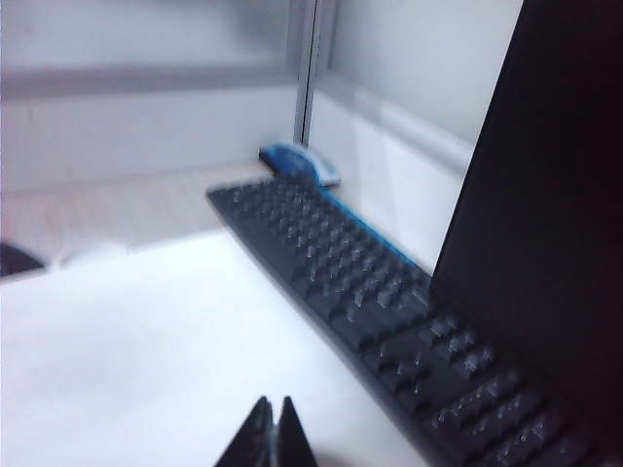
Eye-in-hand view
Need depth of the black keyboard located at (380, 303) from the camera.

14.9 in

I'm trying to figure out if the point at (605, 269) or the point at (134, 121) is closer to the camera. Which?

The point at (605, 269)

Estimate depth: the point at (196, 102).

25.0 in

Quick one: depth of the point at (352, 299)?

15.0 in

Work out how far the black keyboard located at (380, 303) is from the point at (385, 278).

1.4 in

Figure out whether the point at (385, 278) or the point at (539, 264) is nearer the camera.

The point at (539, 264)

